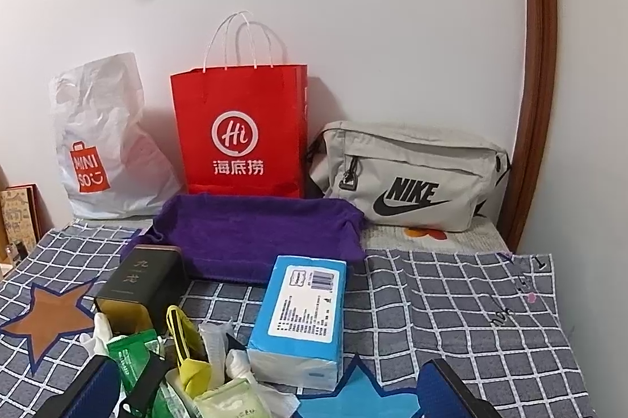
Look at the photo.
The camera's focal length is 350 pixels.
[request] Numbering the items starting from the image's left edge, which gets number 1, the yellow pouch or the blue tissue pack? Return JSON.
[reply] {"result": "the yellow pouch"}
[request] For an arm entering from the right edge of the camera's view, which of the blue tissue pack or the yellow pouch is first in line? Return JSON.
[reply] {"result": "the blue tissue pack"}
